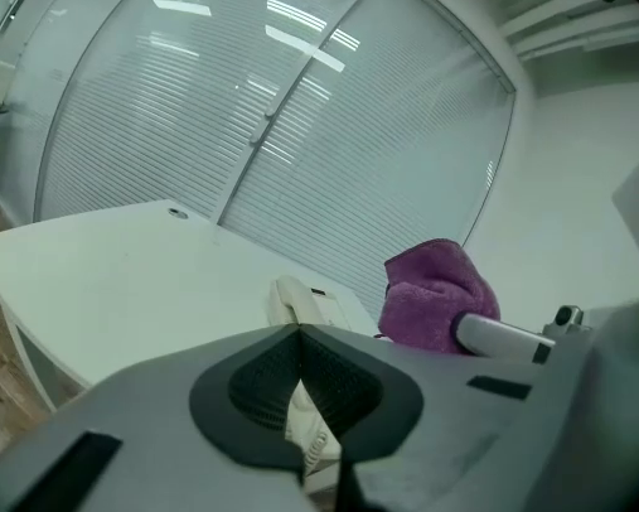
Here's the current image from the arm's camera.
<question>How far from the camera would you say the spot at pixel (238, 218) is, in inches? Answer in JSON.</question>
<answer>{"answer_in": 26.1}</answer>
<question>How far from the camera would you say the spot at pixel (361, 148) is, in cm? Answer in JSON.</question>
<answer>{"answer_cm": 65.2}</answer>
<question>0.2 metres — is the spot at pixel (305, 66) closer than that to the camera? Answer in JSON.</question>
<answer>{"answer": false}</answer>
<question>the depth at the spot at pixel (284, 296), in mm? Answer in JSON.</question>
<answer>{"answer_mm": 306}</answer>
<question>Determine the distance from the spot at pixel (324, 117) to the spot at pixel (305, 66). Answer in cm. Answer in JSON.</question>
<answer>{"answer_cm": 21.4}</answer>
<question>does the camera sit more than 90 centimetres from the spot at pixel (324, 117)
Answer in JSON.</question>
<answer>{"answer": false}</answer>
